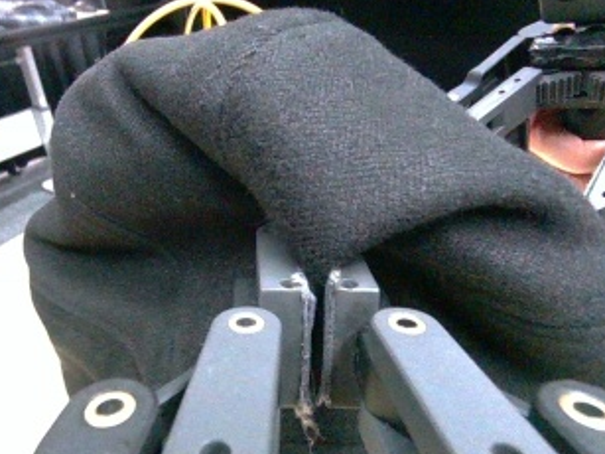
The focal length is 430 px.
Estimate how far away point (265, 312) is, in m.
0.075
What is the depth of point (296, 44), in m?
0.093
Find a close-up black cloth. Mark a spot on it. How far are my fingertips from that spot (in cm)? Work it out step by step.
Where the fingertips would meet: at (298, 255), depth: about 11.4 cm
Close-up black cloth: at (237, 127), depth: about 8.9 cm
Forward = object depth - fingertip depth = 8.9 - 11.4 = -2.5 cm
Right of the fingertips: about -1.5 cm
Down from the fingertips: about -2.8 cm
Straight-line distance = sqrt(forward^2 + right^2 + down^2) = sqrt((-2.5)^2 + (-1.5)^2 + (-2.8)^2) = 4.0 cm
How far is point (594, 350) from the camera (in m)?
0.080
